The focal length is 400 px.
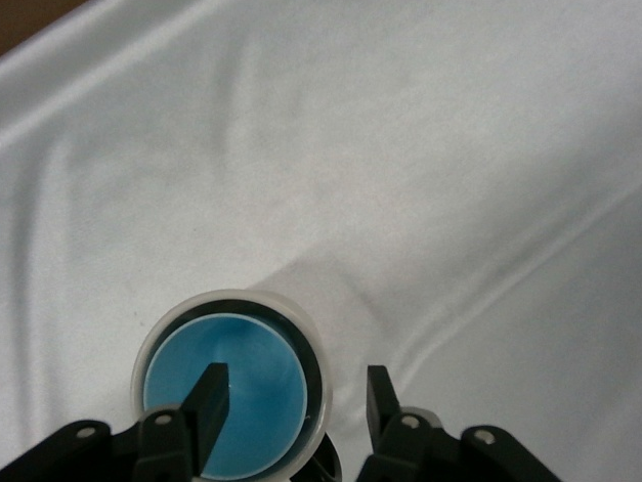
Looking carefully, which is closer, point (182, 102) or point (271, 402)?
point (271, 402)

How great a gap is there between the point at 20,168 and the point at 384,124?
0.848 ft

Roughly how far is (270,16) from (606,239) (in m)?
0.285

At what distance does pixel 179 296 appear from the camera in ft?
0.890

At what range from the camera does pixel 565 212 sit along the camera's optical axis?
10.80 inches

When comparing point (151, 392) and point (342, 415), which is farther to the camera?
point (342, 415)

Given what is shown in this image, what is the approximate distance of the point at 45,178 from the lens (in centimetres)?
27.8

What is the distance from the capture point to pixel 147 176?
0.912 feet

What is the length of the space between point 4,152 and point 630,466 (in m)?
0.479

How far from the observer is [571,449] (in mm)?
262

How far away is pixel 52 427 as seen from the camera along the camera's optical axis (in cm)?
26.4

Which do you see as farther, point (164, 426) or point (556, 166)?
point (556, 166)

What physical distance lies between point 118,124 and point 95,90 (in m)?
0.030

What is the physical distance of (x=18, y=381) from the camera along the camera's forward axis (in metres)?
0.267

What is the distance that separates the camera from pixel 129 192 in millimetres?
277

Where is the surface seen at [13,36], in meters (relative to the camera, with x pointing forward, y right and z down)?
(0.284, -0.219, -0.146)

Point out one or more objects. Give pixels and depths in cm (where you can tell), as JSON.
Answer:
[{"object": "white mug", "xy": [298, 310]}, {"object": "blue cup", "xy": [262, 397], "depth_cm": 18.9}]

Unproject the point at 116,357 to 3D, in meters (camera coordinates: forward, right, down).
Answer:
(0.268, -0.140, 0.080)
